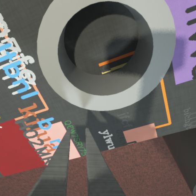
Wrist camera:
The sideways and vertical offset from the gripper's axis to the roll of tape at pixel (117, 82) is 38 millimetres to the right and 26 millimetres up.
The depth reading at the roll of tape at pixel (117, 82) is 182 millimetres.
